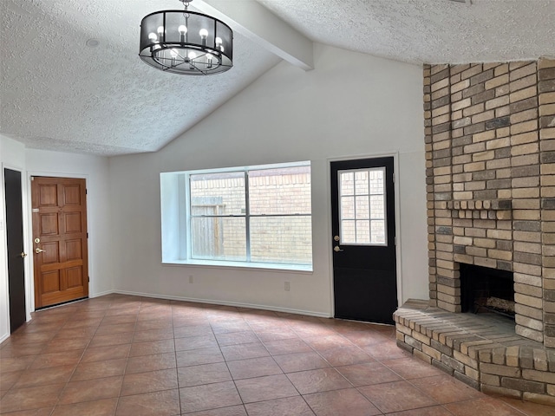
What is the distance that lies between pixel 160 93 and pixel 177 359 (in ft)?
9.50

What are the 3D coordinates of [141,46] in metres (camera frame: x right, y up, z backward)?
(-0.87, 1.04, -2.54)

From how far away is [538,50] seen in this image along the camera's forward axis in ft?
8.77

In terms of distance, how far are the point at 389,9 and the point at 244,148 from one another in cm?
283

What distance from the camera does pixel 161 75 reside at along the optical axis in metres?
4.25

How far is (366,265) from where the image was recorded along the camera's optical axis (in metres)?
4.46

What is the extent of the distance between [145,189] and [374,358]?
4.21 meters

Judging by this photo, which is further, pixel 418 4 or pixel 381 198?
pixel 381 198

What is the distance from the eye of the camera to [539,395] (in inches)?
105

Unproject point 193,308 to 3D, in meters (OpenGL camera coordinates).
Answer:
(-1.13, -1.35, -5.33)

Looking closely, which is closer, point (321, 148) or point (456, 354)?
point (456, 354)

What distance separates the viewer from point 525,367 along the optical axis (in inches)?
106

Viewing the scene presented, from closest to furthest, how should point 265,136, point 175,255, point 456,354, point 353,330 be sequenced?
point 456,354 < point 353,330 < point 265,136 < point 175,255

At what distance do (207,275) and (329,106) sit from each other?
2840mm

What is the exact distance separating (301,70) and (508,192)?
2.77m

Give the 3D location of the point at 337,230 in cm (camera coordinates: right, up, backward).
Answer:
(70, -27, -462)

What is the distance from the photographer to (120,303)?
568 centimetres

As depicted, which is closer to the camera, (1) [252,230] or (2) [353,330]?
(2) [353,330]

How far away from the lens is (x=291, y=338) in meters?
4.03

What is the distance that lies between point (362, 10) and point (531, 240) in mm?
2084

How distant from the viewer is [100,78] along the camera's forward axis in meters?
3.94

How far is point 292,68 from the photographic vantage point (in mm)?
4875

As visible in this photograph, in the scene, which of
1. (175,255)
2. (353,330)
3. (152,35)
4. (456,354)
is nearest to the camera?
(152,35)
